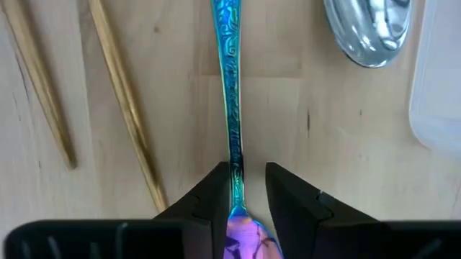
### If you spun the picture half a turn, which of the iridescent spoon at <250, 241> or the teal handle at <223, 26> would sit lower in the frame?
the teal handle

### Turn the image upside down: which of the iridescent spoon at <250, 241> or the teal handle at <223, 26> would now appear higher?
the iridescent spoon

